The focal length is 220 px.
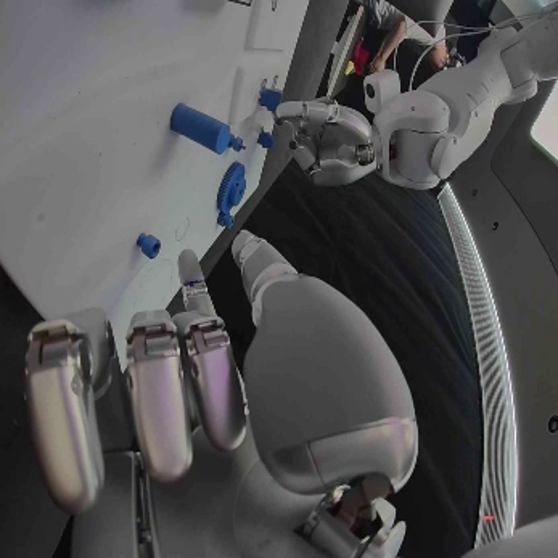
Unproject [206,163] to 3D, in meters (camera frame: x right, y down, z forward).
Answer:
(-0.069, -0.092, 0.196)

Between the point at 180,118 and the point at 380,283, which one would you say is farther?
the point at 380,283

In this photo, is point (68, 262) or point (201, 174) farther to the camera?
point (201, 174)

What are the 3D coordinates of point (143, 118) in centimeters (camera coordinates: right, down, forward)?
(-7.2, -7.3, 9.4)

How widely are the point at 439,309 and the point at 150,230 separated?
1500 millimetres

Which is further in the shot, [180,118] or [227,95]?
[227,95]

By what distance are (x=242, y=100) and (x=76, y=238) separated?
0.190 meters

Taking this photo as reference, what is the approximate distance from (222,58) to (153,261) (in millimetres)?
155

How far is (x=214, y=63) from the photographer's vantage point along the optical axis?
0.441 feet

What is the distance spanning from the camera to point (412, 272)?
1.227 m

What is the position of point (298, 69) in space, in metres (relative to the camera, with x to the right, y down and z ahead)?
(0.047, -0.332, 0.361)

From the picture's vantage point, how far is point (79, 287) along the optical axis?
0.297ft

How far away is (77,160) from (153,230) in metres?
0.090

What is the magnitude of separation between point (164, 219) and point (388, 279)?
118.6cm

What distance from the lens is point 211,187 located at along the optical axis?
0.239 metres

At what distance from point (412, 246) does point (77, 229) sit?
1.665 meters

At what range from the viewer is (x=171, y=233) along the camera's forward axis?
0.189 m

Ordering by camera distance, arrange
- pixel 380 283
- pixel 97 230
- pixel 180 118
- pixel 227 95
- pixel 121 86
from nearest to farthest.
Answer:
1. pixel 121 86
2. pixel 97 230
3. pixel 180 118
4. pixel 227 95
5. pixel 380 283

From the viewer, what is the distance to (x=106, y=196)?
9.1cm

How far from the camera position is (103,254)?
103mm

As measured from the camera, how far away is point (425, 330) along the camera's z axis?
1.028m

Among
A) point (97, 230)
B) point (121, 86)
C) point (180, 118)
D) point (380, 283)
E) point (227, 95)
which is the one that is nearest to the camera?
point (121, 86)

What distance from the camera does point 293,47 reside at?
10.29 inches
